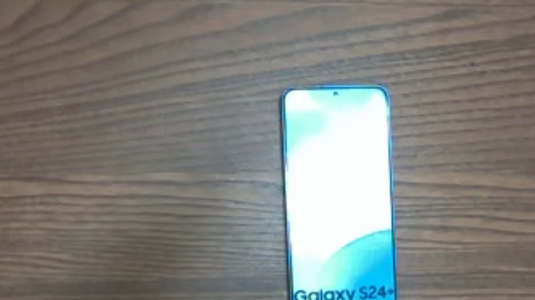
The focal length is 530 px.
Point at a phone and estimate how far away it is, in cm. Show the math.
Pixel: (337, 152)
Endpoints: (286, 202), (391, 198)
Size in pixels = √((391 − 286)² + (202 − 198)²) = 105 px
Physical size ≈ 7.3 cm
Depth = focal length × physical size ÷ size in pixels = 530 × 7.3 ÷ 105 = 36.8 cm
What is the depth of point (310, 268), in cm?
36.2
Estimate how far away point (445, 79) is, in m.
0.38
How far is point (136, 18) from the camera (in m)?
0.36
